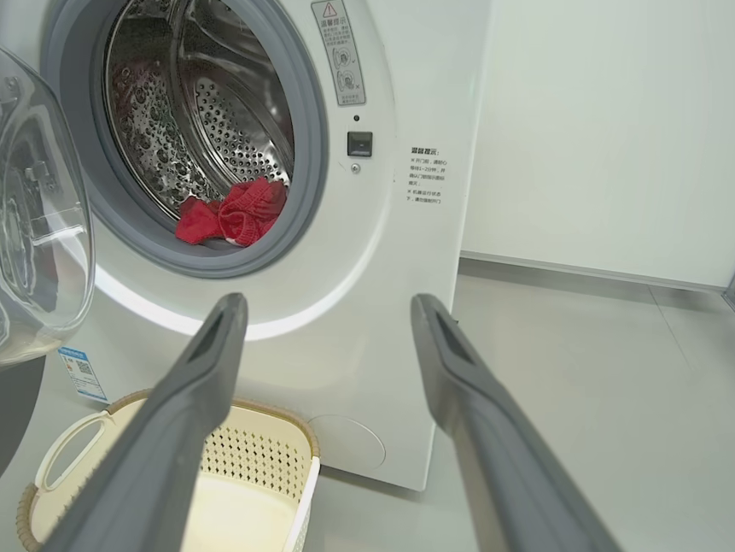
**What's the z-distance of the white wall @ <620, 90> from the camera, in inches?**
about 34.6 inches

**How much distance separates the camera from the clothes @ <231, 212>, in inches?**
about 20.5 inches

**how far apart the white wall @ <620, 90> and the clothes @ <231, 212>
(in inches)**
about 31.4 inches

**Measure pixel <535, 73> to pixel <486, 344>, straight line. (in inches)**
about 21.9 inches

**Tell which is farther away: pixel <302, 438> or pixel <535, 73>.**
pixel <535, 73>

